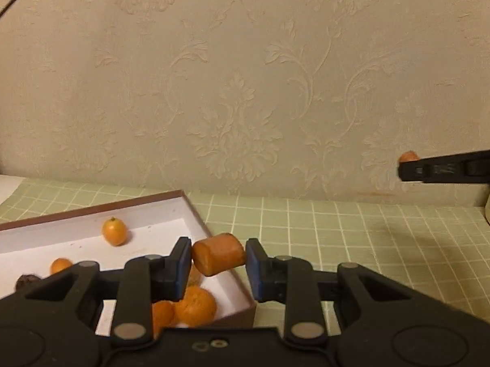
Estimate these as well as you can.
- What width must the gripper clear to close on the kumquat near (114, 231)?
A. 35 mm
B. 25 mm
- A. 35 mm
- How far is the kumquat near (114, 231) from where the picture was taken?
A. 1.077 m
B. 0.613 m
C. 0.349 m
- C. 0.349 m
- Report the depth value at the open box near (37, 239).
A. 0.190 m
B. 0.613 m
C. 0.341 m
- C. 0.341 m
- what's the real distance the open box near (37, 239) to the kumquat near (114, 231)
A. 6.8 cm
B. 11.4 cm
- B. 11.4 cm
